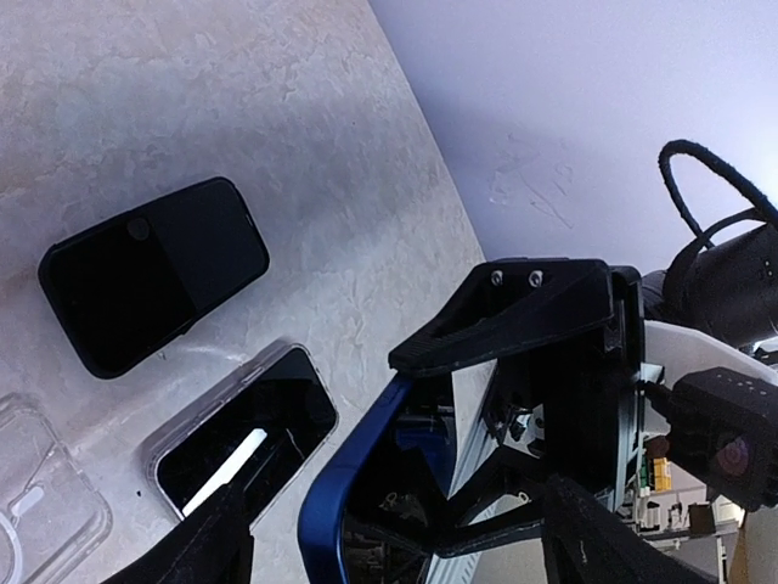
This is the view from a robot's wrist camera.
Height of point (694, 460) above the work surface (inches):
10
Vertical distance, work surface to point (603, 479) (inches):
8
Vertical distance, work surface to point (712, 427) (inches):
10
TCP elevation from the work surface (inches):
7
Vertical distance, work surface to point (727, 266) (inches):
11
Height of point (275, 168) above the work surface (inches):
0
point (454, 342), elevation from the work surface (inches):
7
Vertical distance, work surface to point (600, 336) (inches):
8
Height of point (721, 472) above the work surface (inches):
10
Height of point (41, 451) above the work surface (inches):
0
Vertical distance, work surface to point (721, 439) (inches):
10
